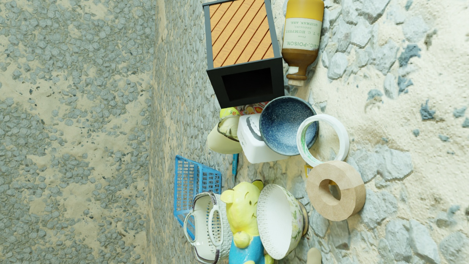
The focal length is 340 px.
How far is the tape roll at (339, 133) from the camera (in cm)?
57.6
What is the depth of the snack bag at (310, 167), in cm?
60.1
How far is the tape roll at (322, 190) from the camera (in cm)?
54.2
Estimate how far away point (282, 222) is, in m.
0.641
